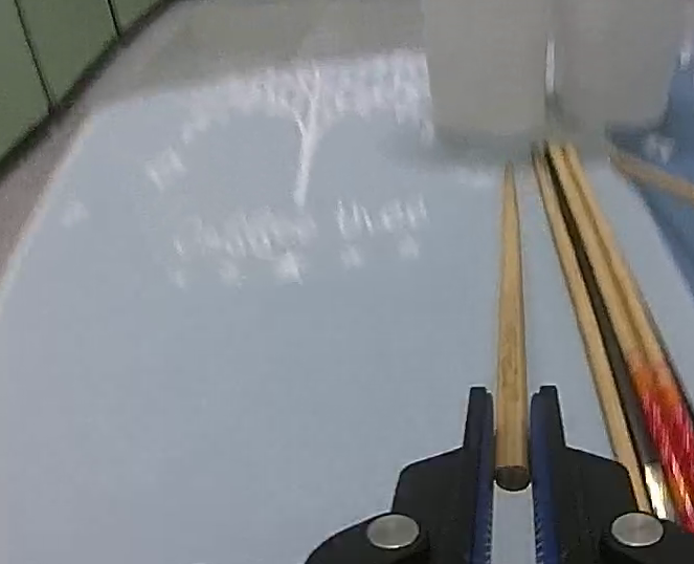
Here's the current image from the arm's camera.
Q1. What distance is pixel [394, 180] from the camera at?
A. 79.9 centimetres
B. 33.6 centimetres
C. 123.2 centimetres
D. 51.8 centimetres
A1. B

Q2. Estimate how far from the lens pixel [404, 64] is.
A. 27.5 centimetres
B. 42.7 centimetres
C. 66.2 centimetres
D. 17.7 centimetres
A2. B

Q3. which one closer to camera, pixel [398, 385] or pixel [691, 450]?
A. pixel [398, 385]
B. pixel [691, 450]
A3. B

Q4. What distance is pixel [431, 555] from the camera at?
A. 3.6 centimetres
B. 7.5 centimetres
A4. B

